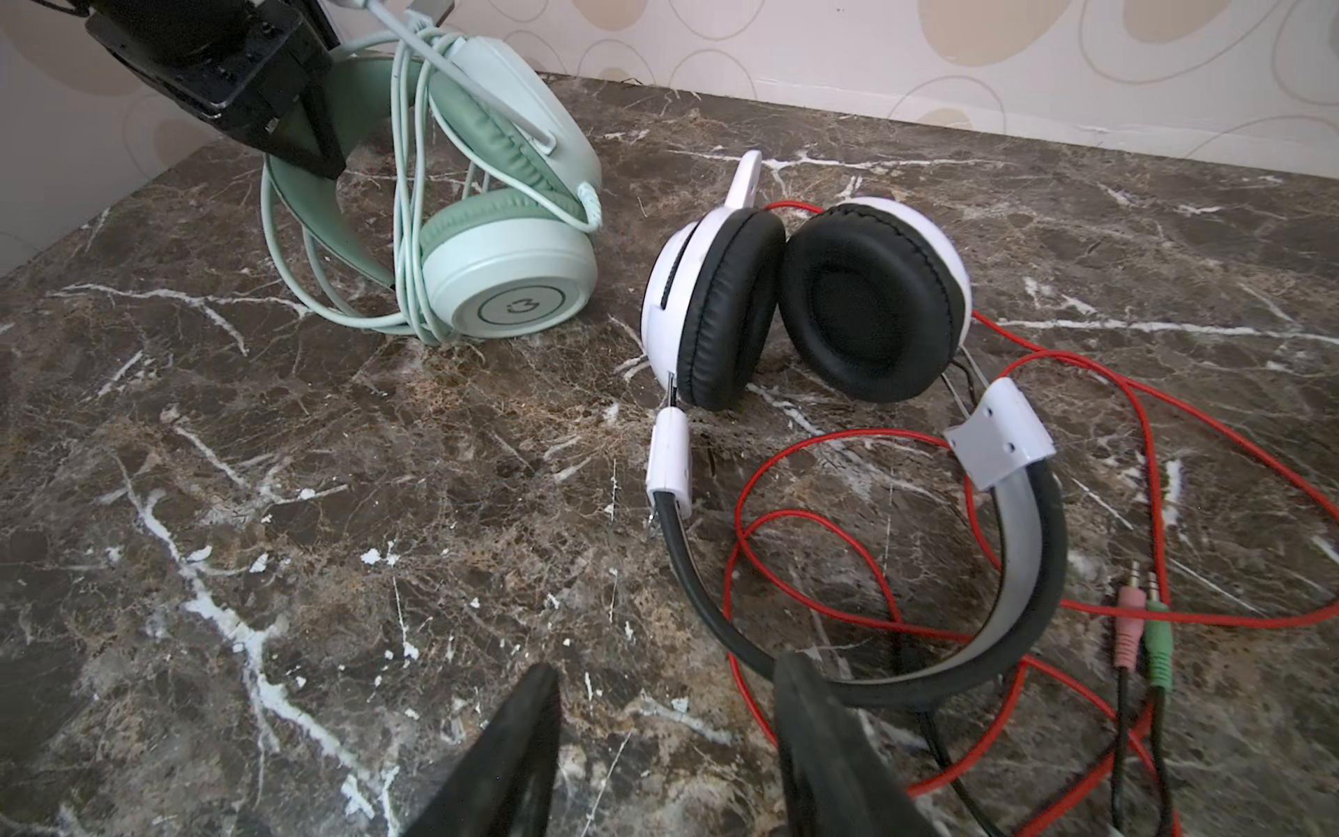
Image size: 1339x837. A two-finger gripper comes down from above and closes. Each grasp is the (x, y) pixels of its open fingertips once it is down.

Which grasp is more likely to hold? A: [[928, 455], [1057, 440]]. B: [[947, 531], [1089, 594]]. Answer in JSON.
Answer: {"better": "B", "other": "off_balance"}

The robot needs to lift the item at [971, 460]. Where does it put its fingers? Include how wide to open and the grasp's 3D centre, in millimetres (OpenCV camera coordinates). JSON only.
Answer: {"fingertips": [[964, 586], [1050, 637]], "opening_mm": 33, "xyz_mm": [141, 78, 196]}

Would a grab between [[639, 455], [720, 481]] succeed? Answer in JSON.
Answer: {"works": true}

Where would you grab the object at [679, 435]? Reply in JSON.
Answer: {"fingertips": [[646, 574], [714, 550]]}

